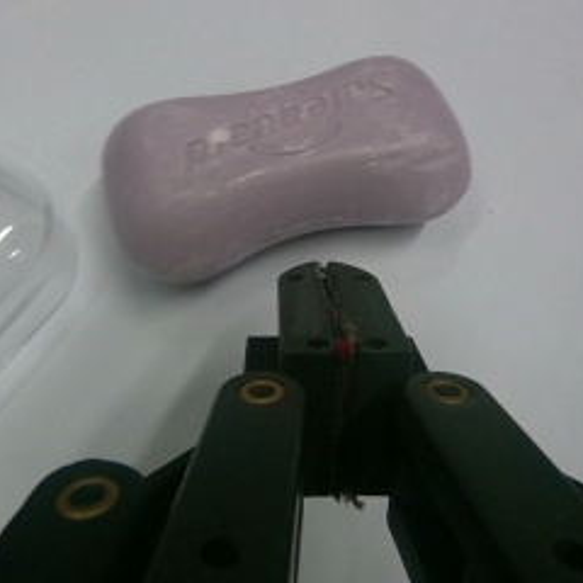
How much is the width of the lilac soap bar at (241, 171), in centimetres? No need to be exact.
4 centimetres.
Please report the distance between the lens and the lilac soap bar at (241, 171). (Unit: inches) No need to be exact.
5 inches.
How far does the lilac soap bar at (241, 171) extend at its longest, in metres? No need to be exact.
0.09 metres.
